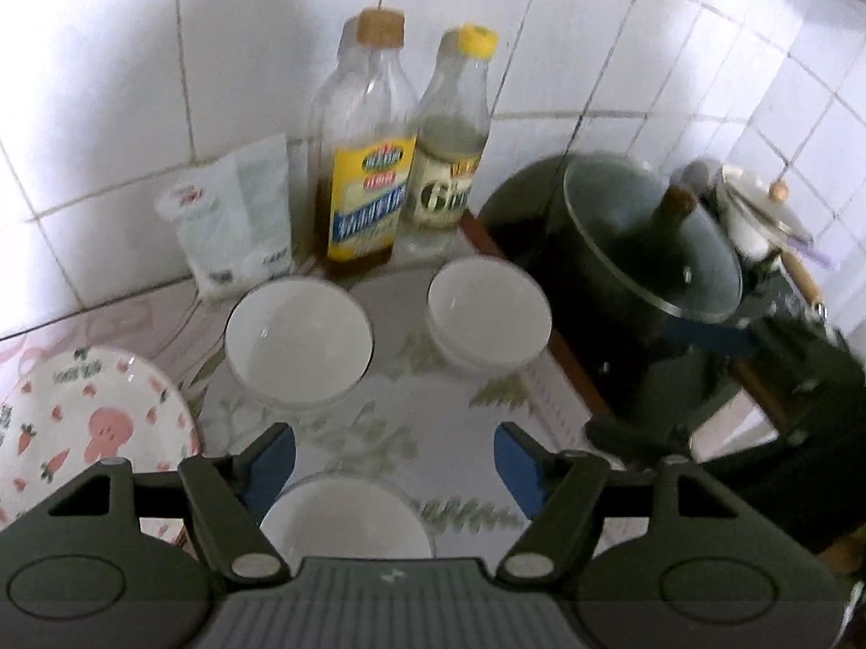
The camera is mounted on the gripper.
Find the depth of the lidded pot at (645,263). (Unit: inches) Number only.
16.0
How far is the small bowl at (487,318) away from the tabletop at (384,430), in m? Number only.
0.135
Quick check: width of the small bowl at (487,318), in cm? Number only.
11.4
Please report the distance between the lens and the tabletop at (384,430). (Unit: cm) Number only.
38.3
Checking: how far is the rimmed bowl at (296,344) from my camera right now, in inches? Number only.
15.2
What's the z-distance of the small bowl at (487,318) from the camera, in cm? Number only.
41.7
